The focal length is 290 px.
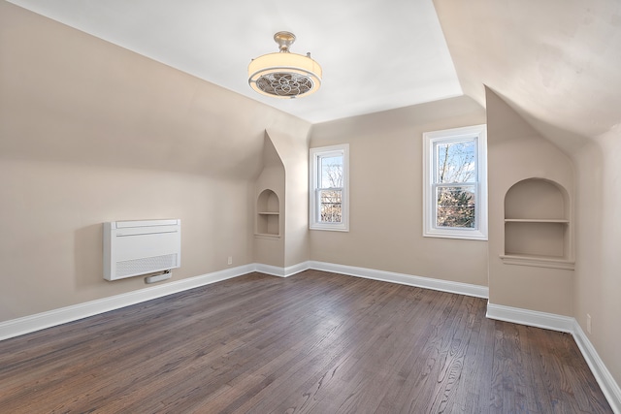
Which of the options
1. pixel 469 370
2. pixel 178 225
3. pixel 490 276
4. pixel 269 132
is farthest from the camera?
pixel 269 132

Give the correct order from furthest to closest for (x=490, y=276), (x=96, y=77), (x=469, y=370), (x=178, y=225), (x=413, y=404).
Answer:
1. (x=178, y=225)
2. (x=490, y=276)
3. (x=96, y=77)
4. (x=469, y=370)
5. (x=413, y=404)

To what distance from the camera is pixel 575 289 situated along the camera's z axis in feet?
9.25

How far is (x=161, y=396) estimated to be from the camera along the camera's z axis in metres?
1.94

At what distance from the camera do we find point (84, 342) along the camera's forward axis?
267cm

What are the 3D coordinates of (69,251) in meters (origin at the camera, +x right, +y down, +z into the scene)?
(-2.65, 0.49, 3.15)

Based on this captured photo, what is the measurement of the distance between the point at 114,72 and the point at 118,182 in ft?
4.43

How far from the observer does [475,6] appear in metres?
1.69

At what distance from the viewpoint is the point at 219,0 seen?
2.06 meters

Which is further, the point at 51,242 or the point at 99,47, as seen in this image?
the point at 51,242

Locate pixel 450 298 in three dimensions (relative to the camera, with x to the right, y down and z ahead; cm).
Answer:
(190, 124, 389)

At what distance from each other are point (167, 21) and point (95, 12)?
51 cm

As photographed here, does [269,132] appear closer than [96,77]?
No

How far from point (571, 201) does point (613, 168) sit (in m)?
1.16

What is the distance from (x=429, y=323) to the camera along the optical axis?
311cm

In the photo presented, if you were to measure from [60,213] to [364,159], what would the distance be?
4.15m

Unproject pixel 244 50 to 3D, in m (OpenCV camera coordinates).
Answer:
(-0.63, -1.49, 2.73)

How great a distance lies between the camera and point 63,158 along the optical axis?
121 inches

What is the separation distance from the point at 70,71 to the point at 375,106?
3577 mm

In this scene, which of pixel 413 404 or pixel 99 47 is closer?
pixel 413 404

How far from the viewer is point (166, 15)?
2.22m

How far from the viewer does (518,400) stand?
74.9 inches

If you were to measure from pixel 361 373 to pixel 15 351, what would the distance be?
2.98m
